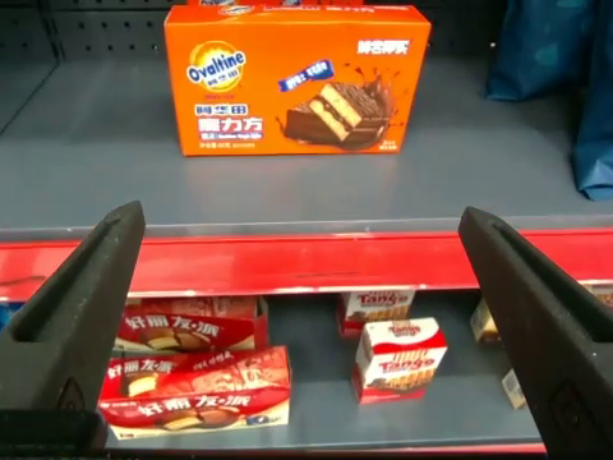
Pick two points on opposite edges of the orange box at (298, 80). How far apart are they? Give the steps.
Physical span ≈ 17.5 cm
Edge pixels: (171, 80), (418, 80)
Span in pixels = 418 - 171 = 247 px
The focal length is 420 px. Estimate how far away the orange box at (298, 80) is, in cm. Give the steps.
Depth = focal length × physical span / span in pixels = 420 × 17.5 / 247 = 29.8 cm
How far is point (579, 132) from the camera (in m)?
0.34
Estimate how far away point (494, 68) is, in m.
0.42
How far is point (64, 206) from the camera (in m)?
0.29
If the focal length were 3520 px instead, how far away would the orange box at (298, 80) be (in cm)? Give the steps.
Depth = focal length × physical span / span in pixels = 3520 × 17.5 / 247 = 249.4 cm
